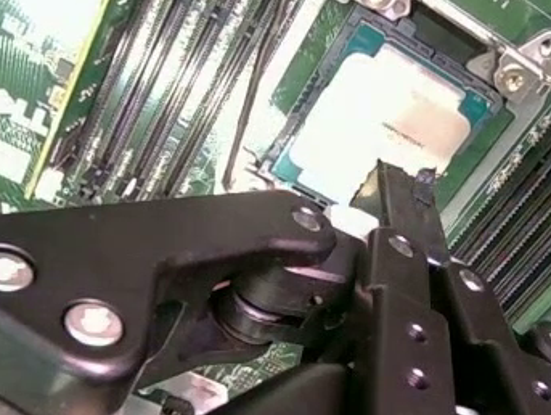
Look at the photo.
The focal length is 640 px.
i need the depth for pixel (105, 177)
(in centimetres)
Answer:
20.4 centimetres
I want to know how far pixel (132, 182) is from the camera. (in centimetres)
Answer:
20.5 centimetres
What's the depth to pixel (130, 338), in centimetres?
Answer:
7.2 centimetres
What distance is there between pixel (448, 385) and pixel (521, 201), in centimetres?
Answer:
13.4 centimetres
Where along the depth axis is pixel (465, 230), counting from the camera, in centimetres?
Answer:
20.6 centimetres
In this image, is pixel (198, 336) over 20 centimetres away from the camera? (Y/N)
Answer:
N
